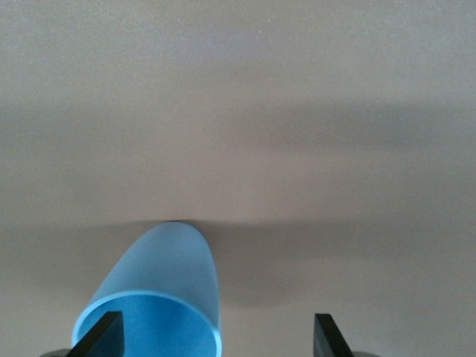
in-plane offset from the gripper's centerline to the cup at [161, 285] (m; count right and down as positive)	[-0.031, -0.018]
